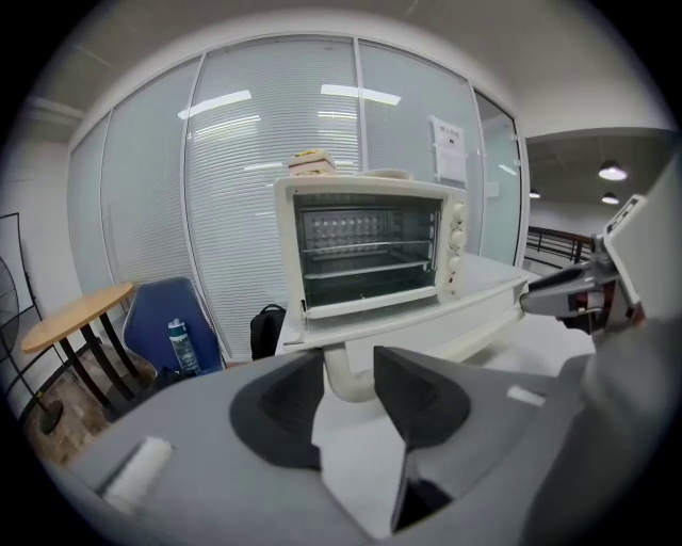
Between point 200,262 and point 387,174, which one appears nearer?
point 387,174

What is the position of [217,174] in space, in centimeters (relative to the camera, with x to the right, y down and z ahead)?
(-68.9, -53.7, 66.7)

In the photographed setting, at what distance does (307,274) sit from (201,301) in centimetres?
47.3

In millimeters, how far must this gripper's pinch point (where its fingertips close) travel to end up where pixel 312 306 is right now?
211

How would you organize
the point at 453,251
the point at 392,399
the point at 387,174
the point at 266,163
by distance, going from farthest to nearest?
the point at 266,163
the point at 453,251
the point at 387,174
the point at 392,399

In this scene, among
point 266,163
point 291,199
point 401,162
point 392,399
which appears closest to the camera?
point 392,399

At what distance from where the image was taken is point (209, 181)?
26.27 inches

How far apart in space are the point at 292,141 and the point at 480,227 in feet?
5.020

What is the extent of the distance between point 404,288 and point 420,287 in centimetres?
4.3

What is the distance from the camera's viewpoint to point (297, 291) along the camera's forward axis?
10.91 inches

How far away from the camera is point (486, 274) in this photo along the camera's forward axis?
501 millimetres

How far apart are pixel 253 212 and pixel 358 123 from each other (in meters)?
0.790

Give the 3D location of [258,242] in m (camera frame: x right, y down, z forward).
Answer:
(-0.475, -0.163, 0.830)

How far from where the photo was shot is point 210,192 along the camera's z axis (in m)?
0.687

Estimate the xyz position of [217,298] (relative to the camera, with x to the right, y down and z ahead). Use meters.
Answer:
(-0.807, 0.171, 0.873)

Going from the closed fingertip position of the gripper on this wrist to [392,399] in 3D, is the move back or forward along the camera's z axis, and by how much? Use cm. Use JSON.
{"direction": "back", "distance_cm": 3.5}

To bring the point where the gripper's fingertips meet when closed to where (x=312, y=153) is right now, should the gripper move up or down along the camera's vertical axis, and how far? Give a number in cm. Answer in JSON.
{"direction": "up", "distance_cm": 27.2}

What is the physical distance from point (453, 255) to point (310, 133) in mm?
913

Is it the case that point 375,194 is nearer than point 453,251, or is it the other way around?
point 375,194

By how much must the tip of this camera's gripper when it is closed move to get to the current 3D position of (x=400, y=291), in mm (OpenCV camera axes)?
(124, -7, 246)

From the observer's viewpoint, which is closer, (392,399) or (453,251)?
(392,399)

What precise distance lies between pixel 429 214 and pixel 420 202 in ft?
0.125

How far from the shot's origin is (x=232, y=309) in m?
0.914

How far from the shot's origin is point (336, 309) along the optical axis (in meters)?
0.305

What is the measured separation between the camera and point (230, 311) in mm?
915

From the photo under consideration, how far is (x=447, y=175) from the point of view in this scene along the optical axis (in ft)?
2.979

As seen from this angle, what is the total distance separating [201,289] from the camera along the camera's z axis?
822mm
